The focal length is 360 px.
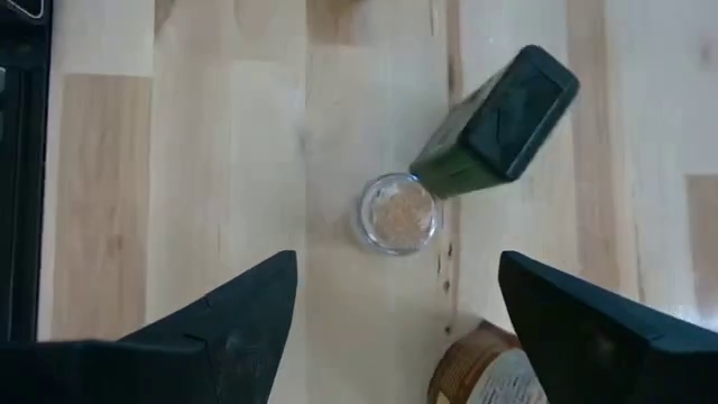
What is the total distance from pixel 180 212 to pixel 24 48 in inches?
4.73

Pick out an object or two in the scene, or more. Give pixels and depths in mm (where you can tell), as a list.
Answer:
- small glass jar (397,211)
- dark green tin (500,119): 148 mm

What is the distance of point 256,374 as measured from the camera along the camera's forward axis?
77 mm

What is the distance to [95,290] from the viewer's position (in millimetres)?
196

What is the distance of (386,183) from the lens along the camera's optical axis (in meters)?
0.167

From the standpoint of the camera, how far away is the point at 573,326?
0.073 meters

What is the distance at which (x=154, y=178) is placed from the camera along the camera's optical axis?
0.670 ft

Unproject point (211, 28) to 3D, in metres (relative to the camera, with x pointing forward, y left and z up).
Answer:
(0.214, 0.091, 0.104)

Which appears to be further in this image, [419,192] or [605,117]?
[605,117]

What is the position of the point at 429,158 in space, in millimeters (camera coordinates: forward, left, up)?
(191, -34, 24)

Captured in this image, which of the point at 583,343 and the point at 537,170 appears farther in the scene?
the point at 537,170

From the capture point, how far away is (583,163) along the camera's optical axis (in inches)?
9.60

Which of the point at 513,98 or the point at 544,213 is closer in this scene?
the point at 513,98

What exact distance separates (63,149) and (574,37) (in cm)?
32.7

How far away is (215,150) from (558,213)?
21.9 cm

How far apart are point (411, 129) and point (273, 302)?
6.56 inches

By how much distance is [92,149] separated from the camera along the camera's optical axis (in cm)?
20.0

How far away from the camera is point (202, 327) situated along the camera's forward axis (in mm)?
62
